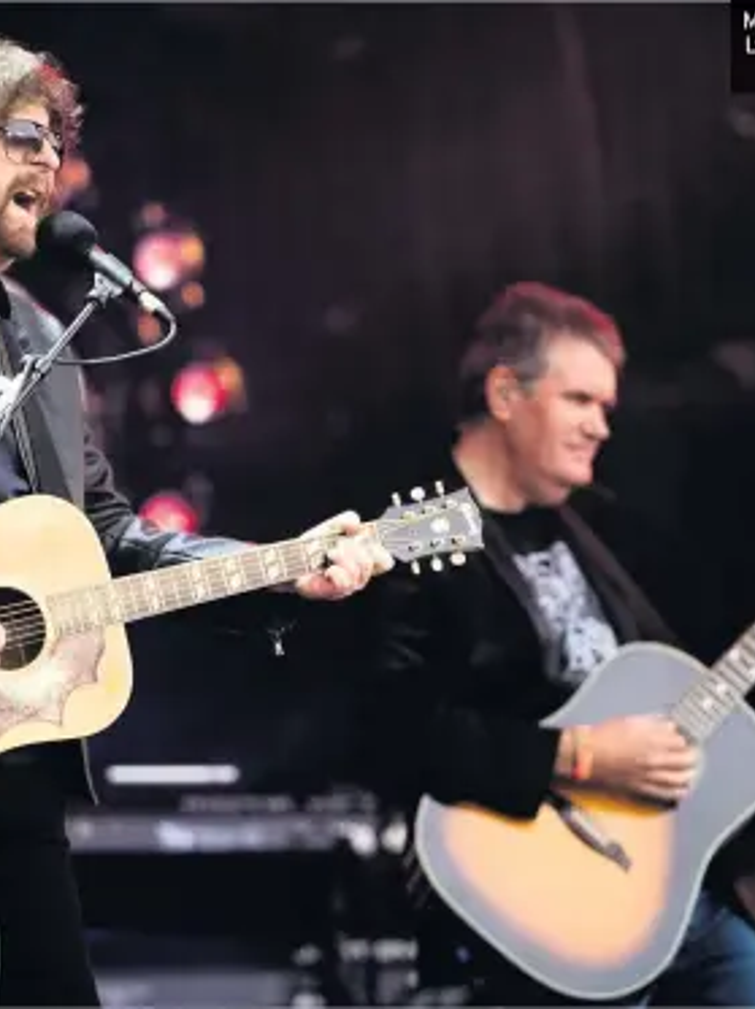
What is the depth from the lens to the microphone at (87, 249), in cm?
700.0
